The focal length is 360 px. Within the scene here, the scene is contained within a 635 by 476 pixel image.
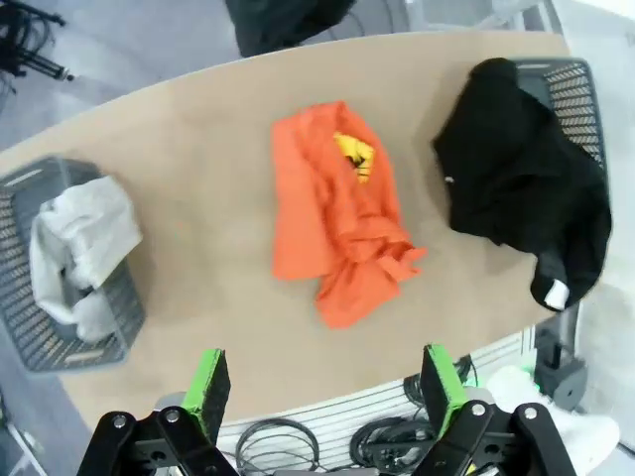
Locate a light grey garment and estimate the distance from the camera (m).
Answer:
(83, 248), 0.385 m

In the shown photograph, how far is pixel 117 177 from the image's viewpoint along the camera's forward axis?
0.495 meters

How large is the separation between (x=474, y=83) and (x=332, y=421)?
779 millimetres

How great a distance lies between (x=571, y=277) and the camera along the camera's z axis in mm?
442

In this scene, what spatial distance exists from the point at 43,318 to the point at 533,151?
0.820 meters

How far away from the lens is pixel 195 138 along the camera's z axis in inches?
19.75

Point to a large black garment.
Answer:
(516,178)

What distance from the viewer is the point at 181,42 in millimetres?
1216

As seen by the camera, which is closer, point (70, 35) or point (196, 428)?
point (196, 428)

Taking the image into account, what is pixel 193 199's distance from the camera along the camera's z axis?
519 millimetres

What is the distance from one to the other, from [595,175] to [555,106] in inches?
10.23

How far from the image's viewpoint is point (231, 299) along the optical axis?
55.7 cm

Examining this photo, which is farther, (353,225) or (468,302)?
(468,302)

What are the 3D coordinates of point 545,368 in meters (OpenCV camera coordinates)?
(1.163, 0.652, 1.482)

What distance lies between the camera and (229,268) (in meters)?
0.546

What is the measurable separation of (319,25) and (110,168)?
68.8 cm

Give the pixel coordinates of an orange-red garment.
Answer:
(342, 213)

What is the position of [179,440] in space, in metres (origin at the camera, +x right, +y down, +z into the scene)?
(-0.038, 0.056, 0.085)

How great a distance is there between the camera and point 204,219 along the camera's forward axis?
52.7 cm

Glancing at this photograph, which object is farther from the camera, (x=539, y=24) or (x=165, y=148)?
(x=539, y=24)
